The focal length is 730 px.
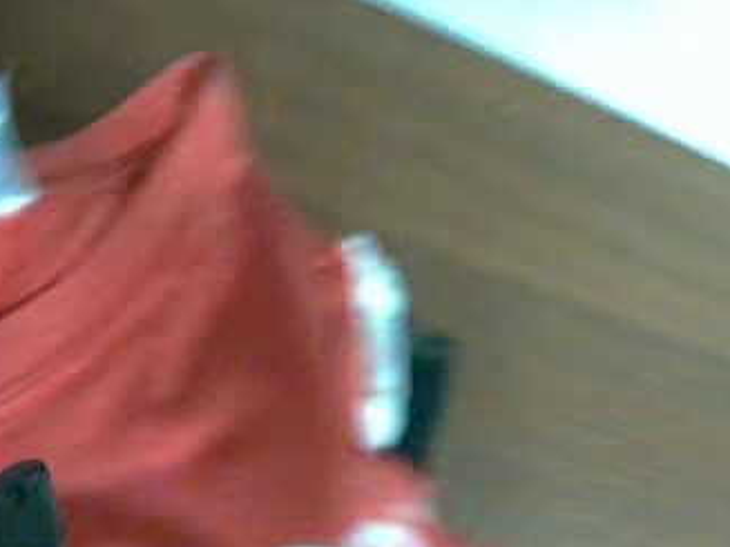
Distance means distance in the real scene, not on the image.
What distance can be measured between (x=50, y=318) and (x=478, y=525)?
0.243m

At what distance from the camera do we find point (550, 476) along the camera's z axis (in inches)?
15.41

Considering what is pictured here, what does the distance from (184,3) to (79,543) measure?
0.944 feet

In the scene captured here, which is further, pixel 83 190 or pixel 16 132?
pixel 16 132

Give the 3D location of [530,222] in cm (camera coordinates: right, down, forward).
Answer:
(10.1, -3.1, 43.3)

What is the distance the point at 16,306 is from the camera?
21.3 centimetres

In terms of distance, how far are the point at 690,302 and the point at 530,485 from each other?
0.573 ft

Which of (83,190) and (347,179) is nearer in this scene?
(83,190)

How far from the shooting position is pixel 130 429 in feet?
0.715

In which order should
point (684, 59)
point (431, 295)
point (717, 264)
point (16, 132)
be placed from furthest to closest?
point (717, 264), point (684, 59), point (431, 295), point (16, 132)

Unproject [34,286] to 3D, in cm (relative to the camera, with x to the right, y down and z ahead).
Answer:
(-9.6, 0.4, 21.8)

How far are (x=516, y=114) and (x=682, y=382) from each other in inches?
7.77

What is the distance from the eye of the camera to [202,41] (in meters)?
0.387

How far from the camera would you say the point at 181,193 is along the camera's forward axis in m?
0.241

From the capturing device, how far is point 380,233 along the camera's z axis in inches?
15.53

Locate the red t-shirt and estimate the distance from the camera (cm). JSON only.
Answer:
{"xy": [34, 373], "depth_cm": 21.2}

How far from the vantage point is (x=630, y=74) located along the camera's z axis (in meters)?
0.456

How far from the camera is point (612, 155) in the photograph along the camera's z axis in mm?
473
